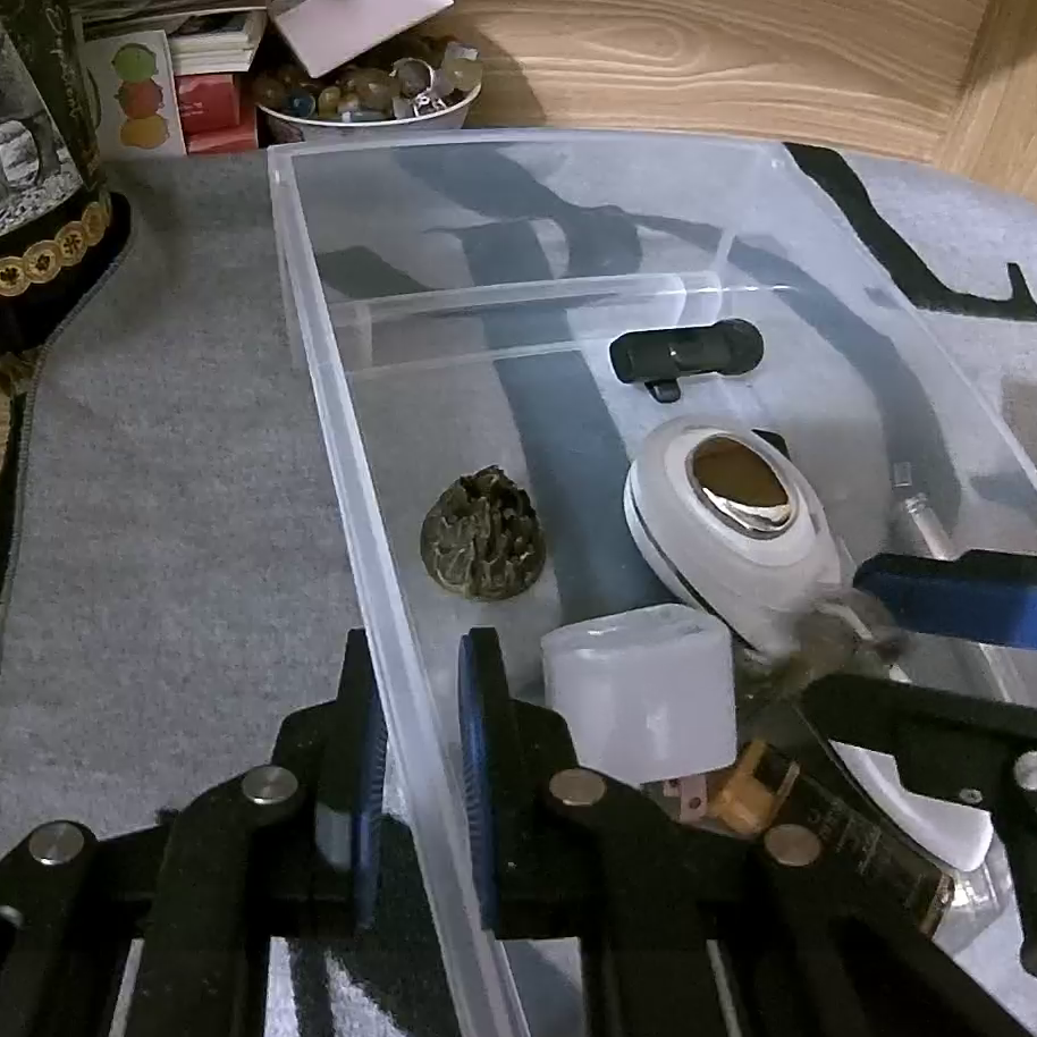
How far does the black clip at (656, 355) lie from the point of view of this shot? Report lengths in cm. 20.5 centimeters
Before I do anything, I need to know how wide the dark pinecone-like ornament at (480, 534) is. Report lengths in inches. 1.2 inches
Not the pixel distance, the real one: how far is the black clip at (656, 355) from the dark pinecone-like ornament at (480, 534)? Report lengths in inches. 3.4 inches
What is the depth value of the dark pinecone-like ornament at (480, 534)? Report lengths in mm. 167 millimeters
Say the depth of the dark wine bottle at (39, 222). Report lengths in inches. 7.1 inches
